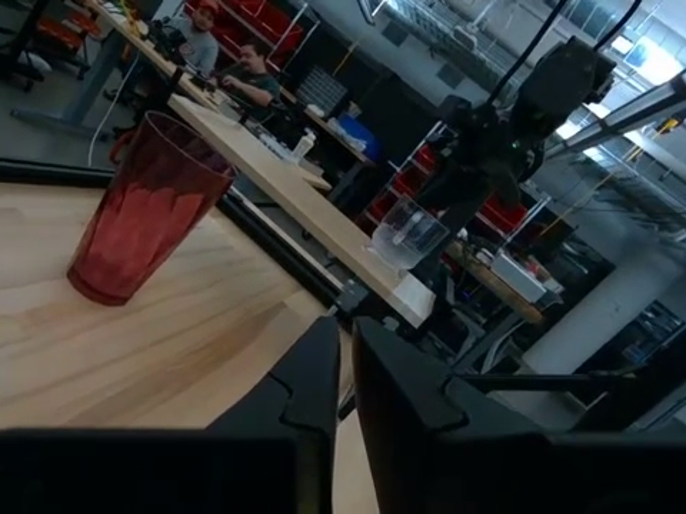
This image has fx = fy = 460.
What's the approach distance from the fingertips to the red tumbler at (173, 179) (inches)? 10.5 in.
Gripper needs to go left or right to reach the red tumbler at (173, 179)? Pretty sure it's left.
